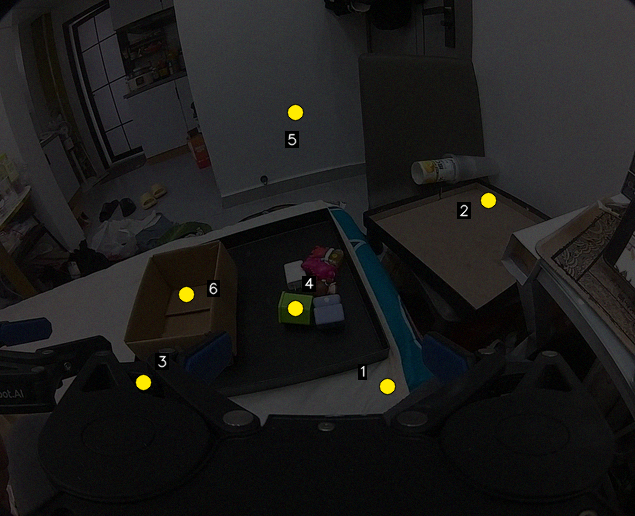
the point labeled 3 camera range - 0.073 m
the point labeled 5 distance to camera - 1.447 m
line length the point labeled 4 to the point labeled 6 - 0.254 m
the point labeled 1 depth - 0.391 m
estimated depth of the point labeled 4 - 0.456 m
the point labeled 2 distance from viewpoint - 0.738 m
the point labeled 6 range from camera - 0.552 m
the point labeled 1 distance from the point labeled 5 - 1.468 m
